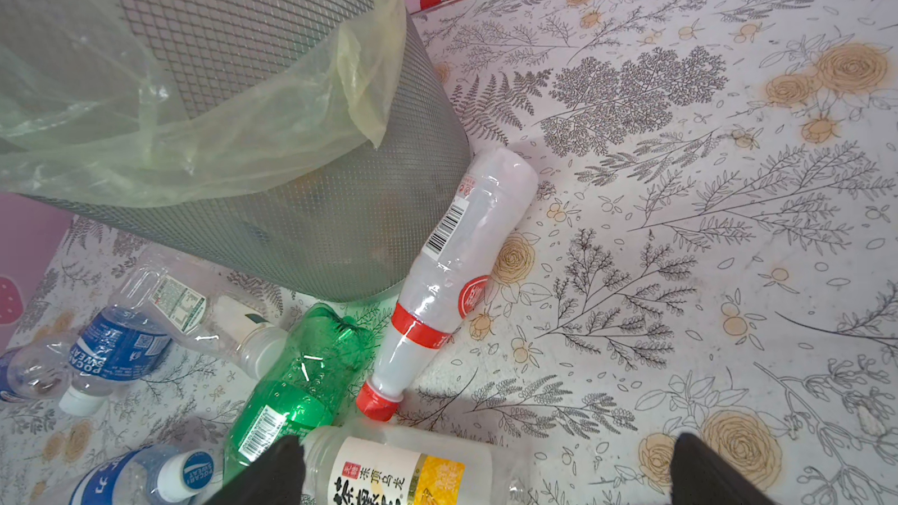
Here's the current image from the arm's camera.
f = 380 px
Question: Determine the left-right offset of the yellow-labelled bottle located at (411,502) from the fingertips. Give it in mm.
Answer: left 40 mm

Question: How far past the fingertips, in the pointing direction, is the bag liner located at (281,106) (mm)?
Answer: 104 mm

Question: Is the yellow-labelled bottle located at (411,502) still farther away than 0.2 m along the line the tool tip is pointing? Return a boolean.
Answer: false

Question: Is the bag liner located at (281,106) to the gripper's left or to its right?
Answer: left

